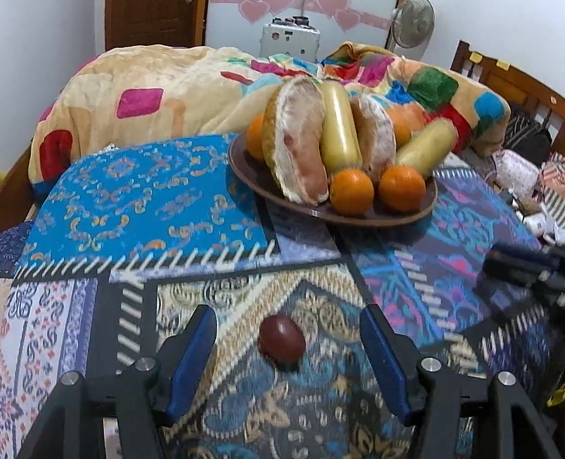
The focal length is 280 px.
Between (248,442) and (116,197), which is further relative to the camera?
(116,197)

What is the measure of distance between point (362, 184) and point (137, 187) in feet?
0.605

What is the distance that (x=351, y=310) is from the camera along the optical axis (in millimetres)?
149

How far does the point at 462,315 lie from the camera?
5.82 inches

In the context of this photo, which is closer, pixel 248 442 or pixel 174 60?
pixel 248 442

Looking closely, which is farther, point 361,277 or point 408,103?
point 408,103

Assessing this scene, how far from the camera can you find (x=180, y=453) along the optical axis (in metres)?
0.081

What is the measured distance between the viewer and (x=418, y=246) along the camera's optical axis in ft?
0.640

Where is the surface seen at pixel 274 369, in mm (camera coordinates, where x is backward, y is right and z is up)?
(-120, -4, -66)

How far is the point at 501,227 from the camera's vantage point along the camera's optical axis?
23.6cm

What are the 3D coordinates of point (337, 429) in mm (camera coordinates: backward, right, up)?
(-97, 24, -88)

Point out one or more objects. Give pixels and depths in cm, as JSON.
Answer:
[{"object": "yellow-green roll", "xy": [340, 129], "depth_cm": 21.5}, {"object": "dark fruit", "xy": [282, 343], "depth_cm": 11.7}, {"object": "brown plate", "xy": [419, 215], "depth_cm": 18.8}, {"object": "bed", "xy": [77, 201], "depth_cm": 19.5}, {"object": "bright blanket", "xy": [180, 89], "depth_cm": 47.2}]

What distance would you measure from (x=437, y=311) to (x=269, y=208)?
0.464 ft

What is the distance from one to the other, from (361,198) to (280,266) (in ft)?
0.228

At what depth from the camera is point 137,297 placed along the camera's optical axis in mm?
139

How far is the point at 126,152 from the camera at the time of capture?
10.01 inches

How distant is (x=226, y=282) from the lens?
15.6cm

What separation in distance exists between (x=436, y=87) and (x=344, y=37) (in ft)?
5.102
